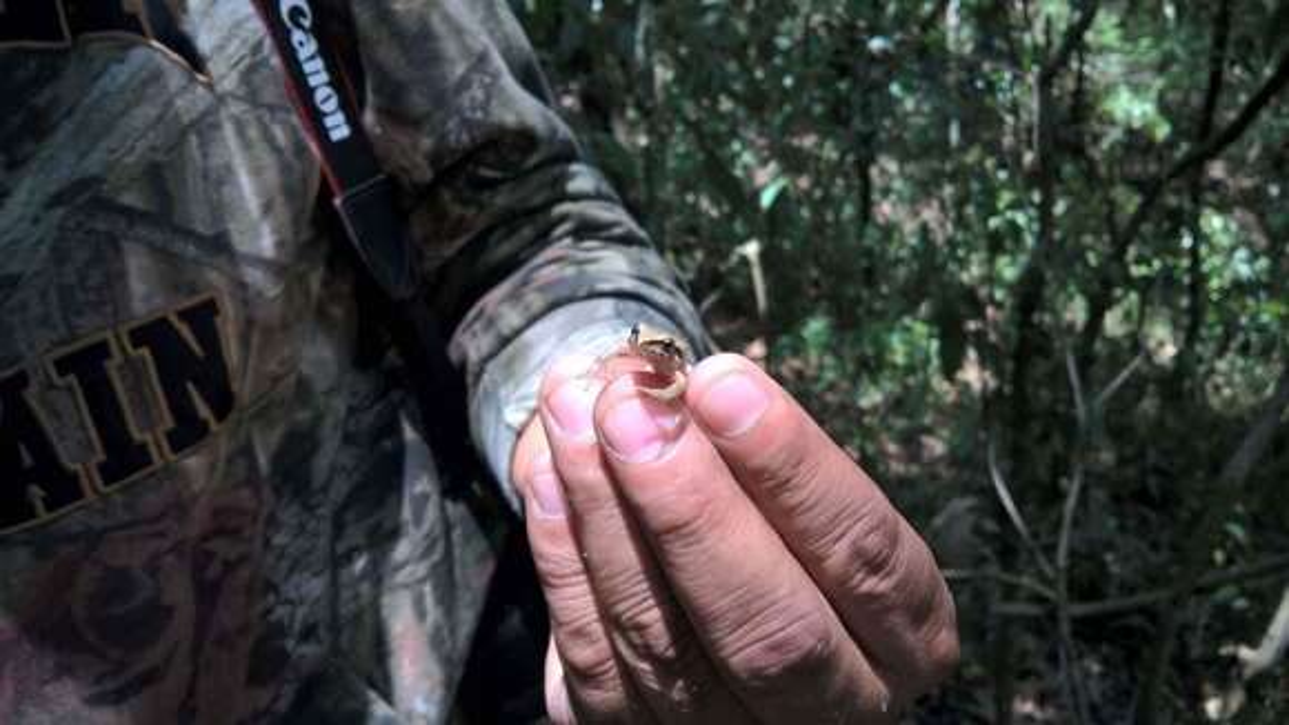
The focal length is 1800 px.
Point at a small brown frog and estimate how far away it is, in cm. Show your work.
Position in the image: (656, 361)
Endpoints: (630, 334), (685, 385)
Size in the image = sqrt((685 - 630)**2 + (385 - 334)**2) = 75 px
Physical size ~ 1.3 cm
Depth = focal length * physical size / size in the image = 1800 * 1.3 / 75 = 31.2 cm
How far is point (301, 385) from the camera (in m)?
0.354
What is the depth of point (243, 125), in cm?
33.9
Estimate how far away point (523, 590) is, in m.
0.396
